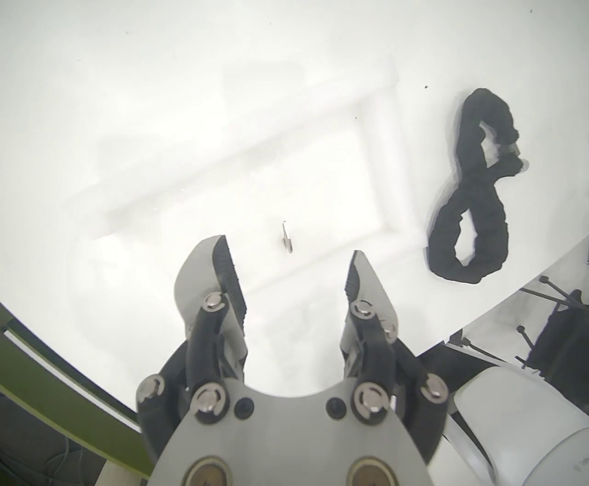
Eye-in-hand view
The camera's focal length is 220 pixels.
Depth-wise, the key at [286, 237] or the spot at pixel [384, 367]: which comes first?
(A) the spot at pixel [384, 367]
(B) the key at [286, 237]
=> (A)
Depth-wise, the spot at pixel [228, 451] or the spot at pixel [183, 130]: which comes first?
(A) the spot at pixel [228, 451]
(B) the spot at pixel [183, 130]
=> (A)
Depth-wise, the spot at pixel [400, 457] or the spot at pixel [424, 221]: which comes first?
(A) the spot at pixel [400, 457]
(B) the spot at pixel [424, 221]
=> (A)
